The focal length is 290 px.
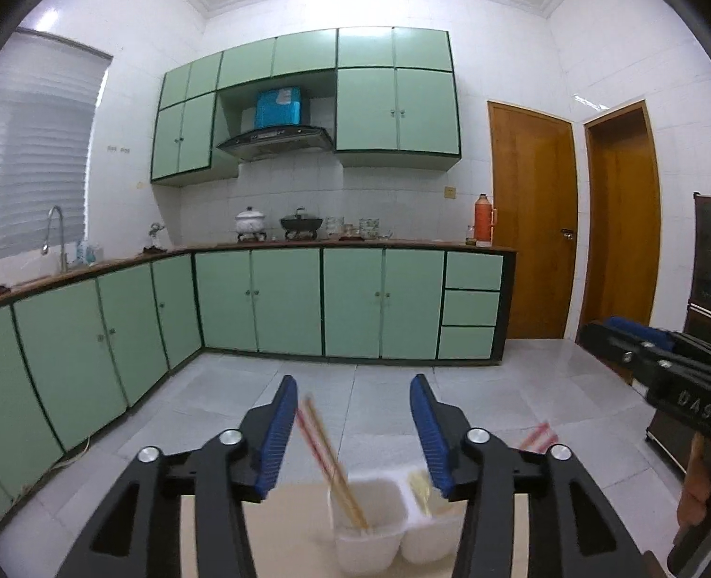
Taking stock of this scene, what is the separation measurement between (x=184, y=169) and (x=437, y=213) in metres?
1.953

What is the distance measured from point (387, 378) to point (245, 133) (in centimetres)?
184.0

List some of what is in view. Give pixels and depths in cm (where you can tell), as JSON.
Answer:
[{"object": "gold utensil", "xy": [420, 488], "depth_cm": 23.9}, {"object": "sink tap", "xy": [63, 256]}, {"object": "white two-compartment utensil holder", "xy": [370, 542], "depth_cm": 18.3}, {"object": "tan table", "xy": [287, 542], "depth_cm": 25.0}, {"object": "grey tiled floor", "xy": [377, 391], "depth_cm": 153.0}]

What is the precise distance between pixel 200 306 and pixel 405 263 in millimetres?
1443

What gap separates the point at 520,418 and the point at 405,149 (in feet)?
5.430

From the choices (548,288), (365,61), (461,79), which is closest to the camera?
(365,61)

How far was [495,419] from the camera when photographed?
121.1 cm

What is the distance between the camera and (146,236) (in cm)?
184.1

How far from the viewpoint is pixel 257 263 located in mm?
1761

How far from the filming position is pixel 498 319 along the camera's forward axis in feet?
5.515

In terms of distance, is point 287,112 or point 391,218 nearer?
point 287,112

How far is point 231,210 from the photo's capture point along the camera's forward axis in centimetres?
224.1

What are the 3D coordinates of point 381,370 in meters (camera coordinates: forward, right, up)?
(1.769, 0.164, -0.509)

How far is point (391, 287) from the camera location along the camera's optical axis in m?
1.712

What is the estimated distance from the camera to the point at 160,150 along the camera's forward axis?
1.741m

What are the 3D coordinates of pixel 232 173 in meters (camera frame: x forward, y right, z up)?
(2.089, -0.997, 0.955)

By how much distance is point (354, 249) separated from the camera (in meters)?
1.686

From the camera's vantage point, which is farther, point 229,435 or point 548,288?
point 548,288
